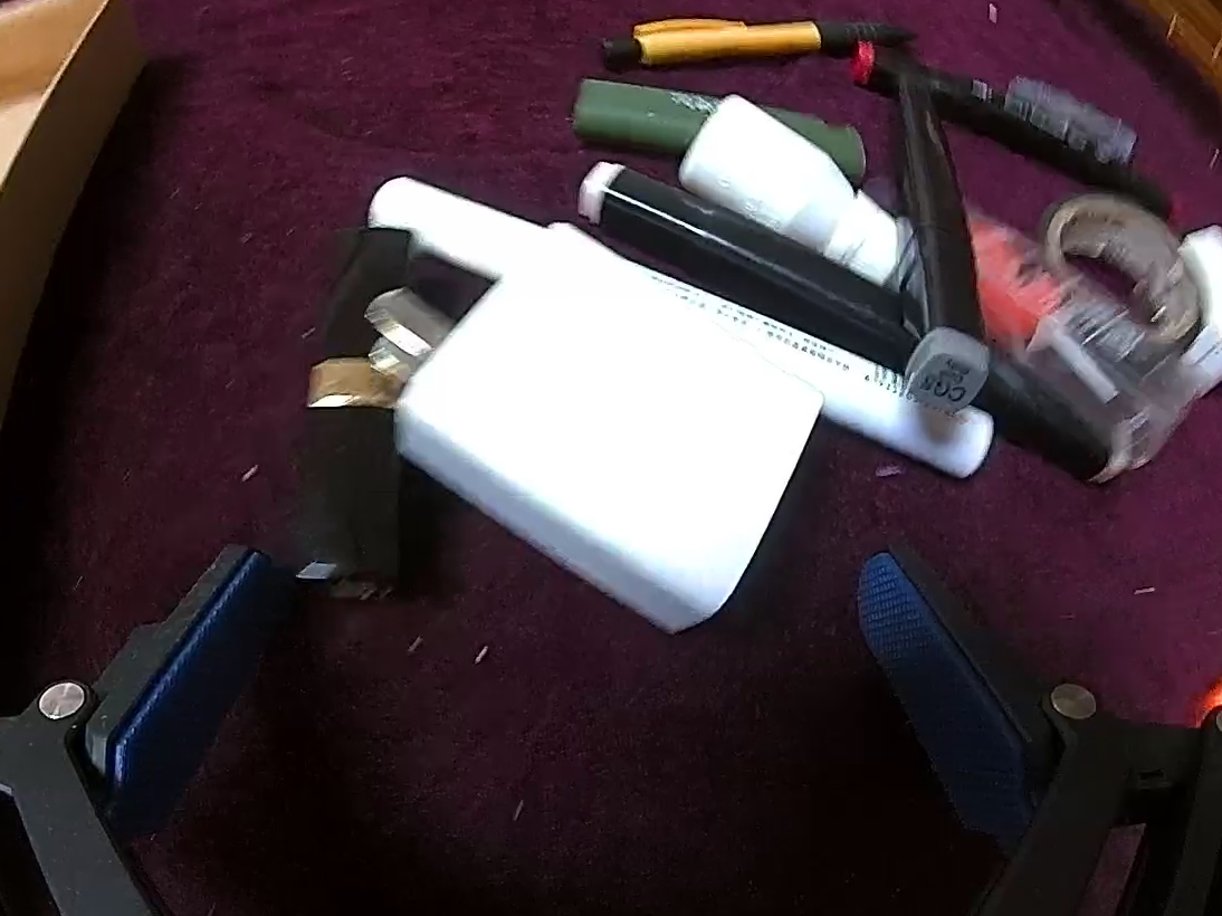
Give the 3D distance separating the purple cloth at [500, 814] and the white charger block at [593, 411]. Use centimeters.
6.7 centimeters or so.
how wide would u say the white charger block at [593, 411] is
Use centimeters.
Somewhere near 5.5 centimeters.
